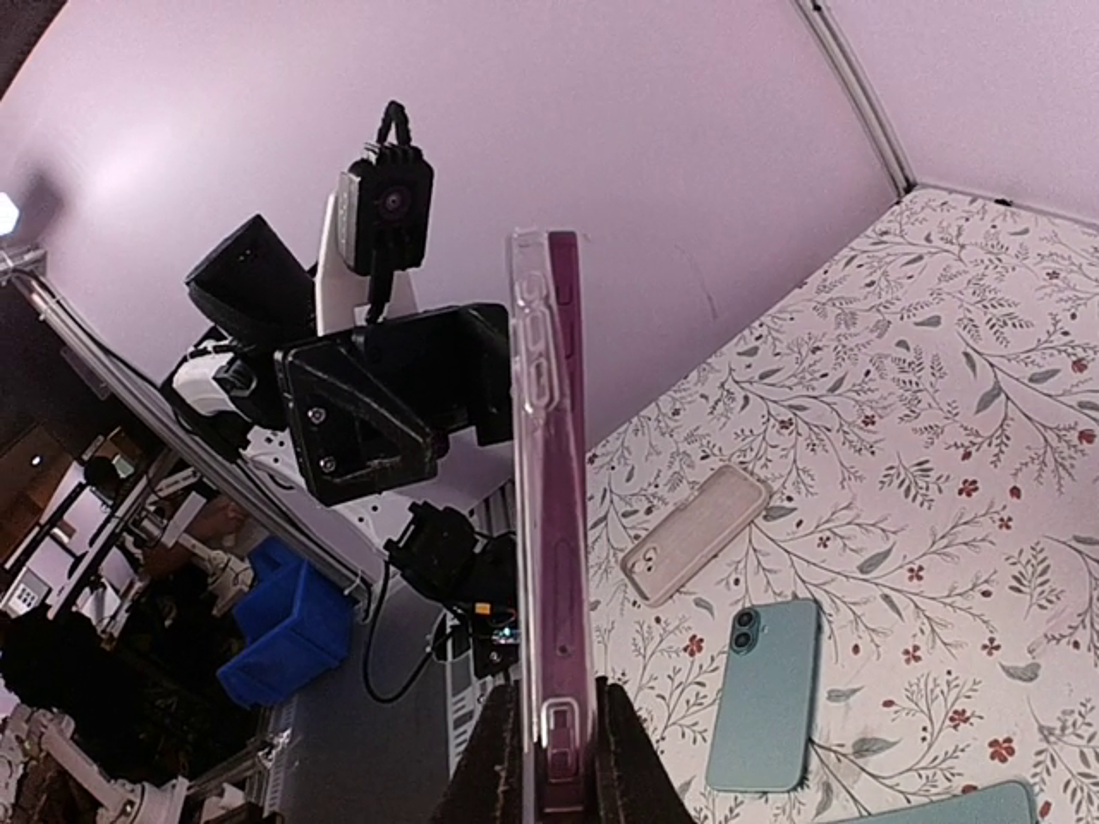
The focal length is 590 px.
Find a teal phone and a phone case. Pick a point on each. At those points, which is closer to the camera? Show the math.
Teal phone: pixel (765, 711), depth ≈ 35.0 cm
Phone case: pixel (699, 527), depth ≈ 52.5 cm
Compare the depths: 35.0 < 52.5
Closer to the camera: teal phone
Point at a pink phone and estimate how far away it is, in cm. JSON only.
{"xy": [546, 781], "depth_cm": 6.4}
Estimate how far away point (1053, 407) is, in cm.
33.9
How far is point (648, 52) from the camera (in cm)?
61.2
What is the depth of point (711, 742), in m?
0.363
